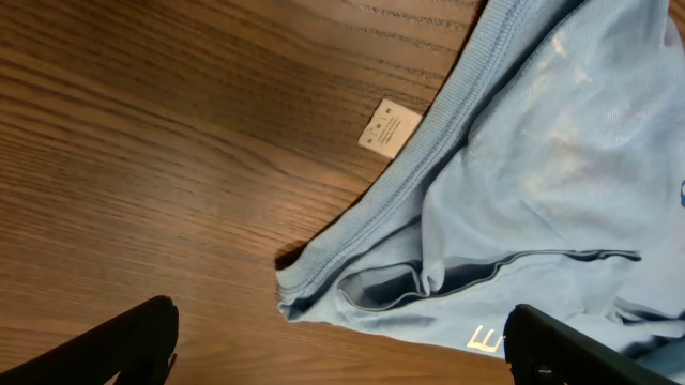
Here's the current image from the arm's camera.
Input: distance from fingertips to the fabric @ <533, 175>?
Output: 15 cm
Input: distance from fingertips to the small white sewn-in label?
Output: 11 cm
